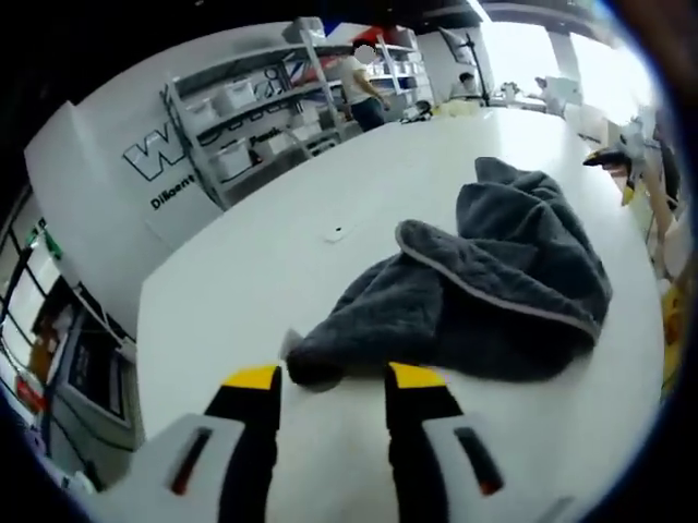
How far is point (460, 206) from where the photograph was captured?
0.321m

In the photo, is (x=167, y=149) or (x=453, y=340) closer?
(x=453, y=340)

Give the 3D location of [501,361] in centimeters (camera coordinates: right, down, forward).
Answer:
(13.7, 8.8, 14.9)

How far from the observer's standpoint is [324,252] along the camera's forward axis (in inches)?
14.67

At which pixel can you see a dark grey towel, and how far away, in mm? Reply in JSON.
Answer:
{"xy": [491, 294], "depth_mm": 165}

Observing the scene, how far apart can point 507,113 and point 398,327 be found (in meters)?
1.601

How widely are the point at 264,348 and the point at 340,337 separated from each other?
0.426 feet

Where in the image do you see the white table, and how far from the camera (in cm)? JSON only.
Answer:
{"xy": [251, 294], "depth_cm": 35.1}

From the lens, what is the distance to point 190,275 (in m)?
0.496

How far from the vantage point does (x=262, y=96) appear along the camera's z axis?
2293mm

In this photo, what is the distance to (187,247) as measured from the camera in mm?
673

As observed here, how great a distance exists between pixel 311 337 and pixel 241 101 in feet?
7.129

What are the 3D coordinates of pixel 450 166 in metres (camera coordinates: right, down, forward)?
(0.266, -0.232, 0.489)

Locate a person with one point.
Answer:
(360,87)

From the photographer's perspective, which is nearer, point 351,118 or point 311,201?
point 311,201

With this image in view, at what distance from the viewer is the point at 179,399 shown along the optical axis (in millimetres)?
221

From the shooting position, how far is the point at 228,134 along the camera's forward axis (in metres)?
2.162

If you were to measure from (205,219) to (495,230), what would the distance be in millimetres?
1569

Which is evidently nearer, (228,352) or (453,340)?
(453,340)

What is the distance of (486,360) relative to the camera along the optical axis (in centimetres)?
15.6
